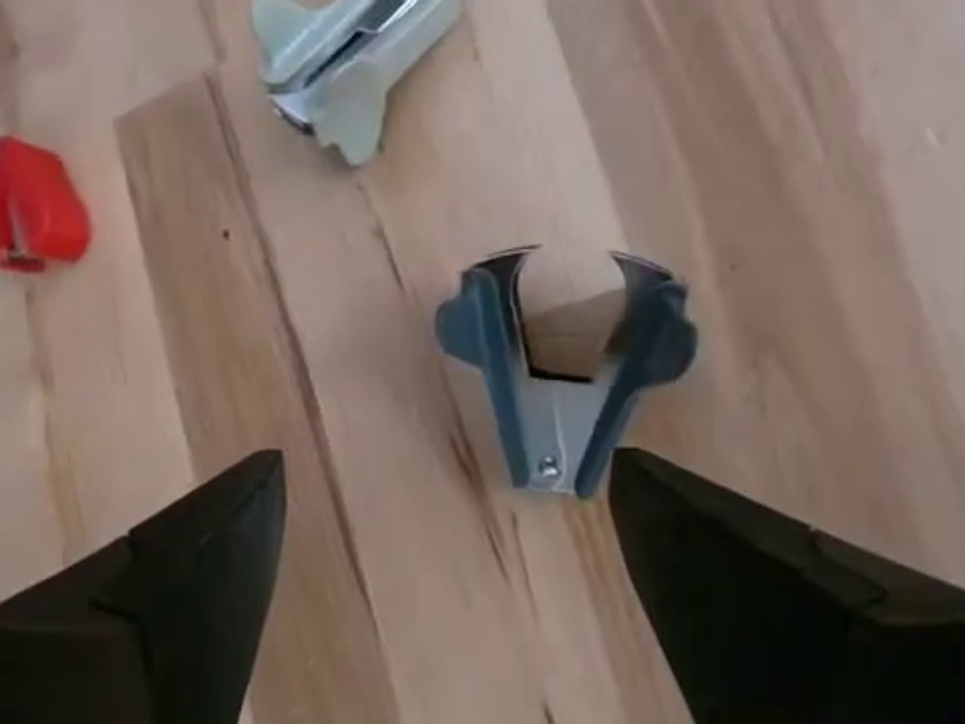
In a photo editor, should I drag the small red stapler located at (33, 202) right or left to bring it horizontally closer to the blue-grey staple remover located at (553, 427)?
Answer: Right
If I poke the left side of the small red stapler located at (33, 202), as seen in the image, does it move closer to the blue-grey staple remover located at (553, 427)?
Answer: Yes
